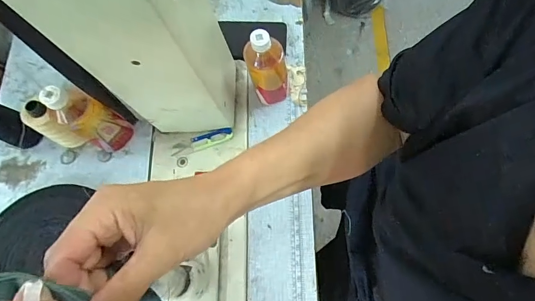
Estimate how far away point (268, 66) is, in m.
0.588
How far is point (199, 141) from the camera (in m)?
0.668
